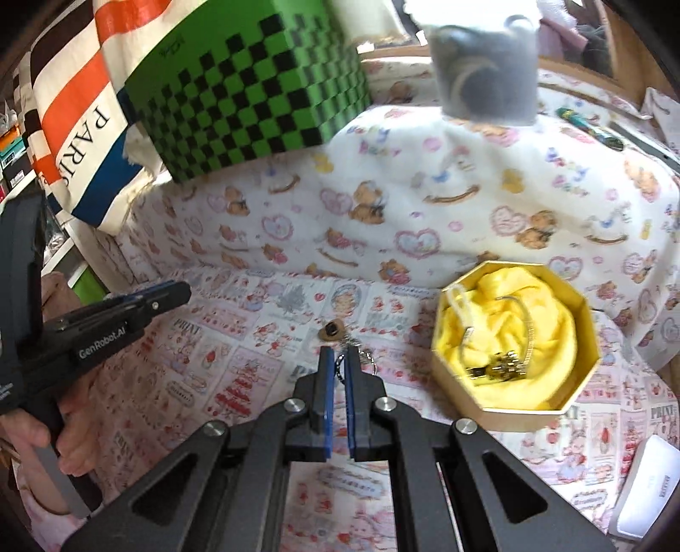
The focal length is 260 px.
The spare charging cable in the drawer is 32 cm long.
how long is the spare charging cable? The spare charging cable is 32 cm long.
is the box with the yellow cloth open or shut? It's open, with the cloth and some jewelry visible inside.
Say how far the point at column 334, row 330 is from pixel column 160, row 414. roughly 7.6 inches
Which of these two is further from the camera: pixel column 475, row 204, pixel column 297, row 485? pixel column 475, row 204
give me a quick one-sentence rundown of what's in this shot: A black two-jaw gripper is over a table with a patterned cloth, near a small chain and a box lined with yellow cloth, with a hand holding another black device on the left and a green checkered object behind.
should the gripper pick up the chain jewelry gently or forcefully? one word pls Gently
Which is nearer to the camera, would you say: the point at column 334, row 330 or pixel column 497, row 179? pixel column 497, row 179
